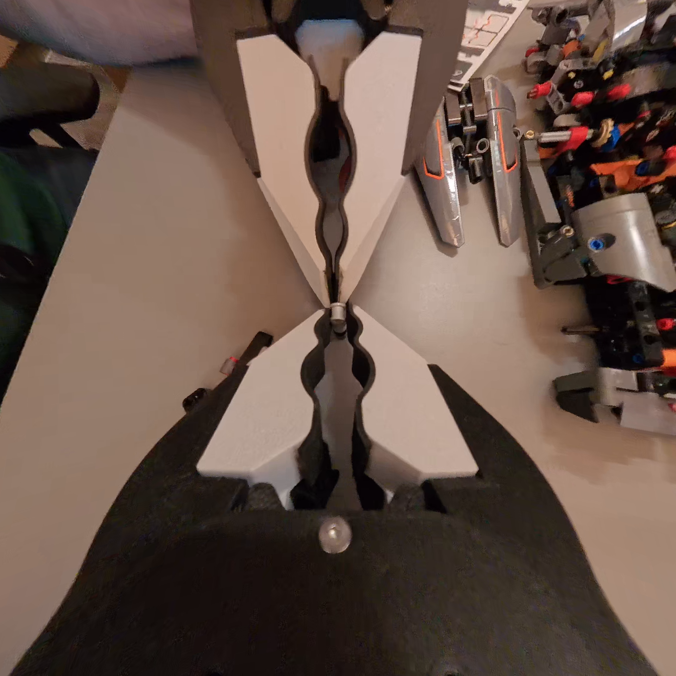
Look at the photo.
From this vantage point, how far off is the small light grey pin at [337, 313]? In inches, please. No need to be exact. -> About 5 in
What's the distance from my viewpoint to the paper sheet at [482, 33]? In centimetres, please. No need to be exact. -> About 21 cm
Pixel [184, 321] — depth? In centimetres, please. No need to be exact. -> About 18 cm
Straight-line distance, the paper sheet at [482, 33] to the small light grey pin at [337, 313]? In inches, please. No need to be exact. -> About 10 in
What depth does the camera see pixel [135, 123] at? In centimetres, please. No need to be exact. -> About 23 cm
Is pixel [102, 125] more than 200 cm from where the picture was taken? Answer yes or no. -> No
